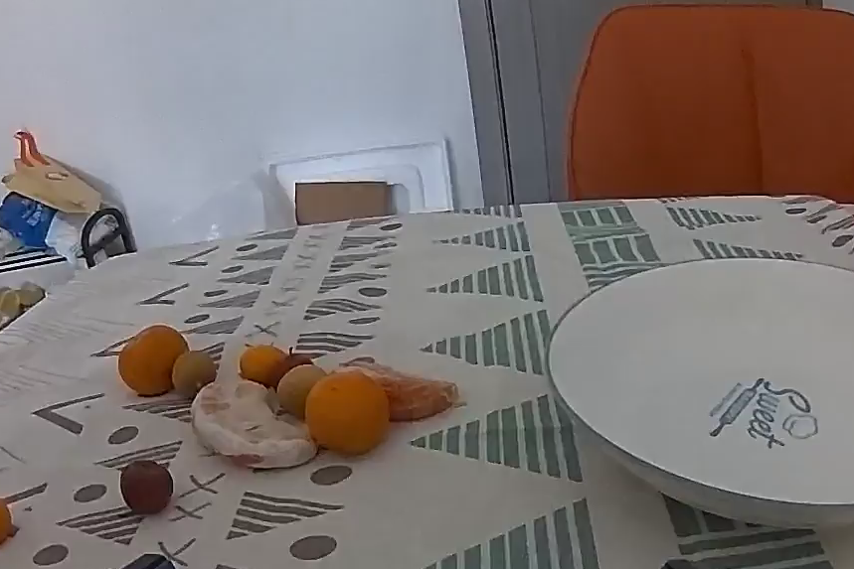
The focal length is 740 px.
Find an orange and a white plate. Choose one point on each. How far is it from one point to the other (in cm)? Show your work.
Orange: pixel (349, 408), depth ≈ 32.8 cm
White plate: pixel (768, 390), depth ≈ 32.1 cm
Difference across the image ≈ 19.5 cm
Depth difference = 32.8 - 32.1 = 0.7 cm
Straight-line distance = √(difference across the image² + depth difference²) = √(19.5² + 0.7²) = 19.5 cm
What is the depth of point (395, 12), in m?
1.605
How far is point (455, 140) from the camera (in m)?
1.745
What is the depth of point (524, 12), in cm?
156.0
